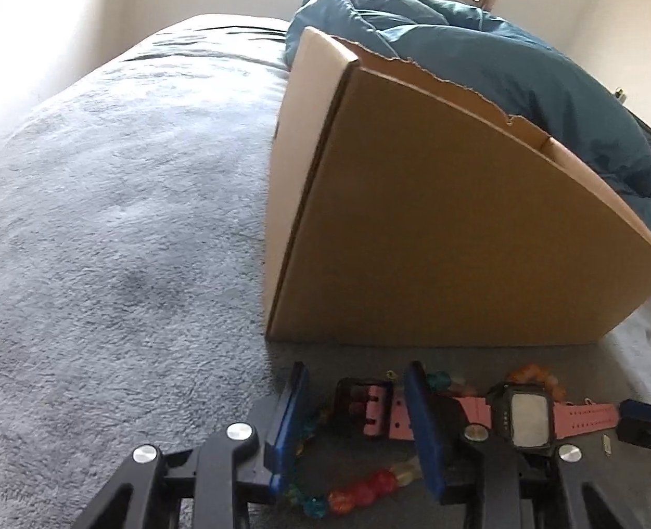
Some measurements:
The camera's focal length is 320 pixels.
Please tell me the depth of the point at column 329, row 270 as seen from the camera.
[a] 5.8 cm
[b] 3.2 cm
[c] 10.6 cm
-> c
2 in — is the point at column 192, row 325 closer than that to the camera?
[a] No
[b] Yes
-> a
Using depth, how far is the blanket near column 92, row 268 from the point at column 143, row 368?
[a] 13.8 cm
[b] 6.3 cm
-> b
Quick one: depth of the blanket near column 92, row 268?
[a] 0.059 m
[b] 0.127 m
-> b
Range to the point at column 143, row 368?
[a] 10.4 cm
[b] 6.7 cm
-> a
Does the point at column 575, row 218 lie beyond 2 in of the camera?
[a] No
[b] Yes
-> b
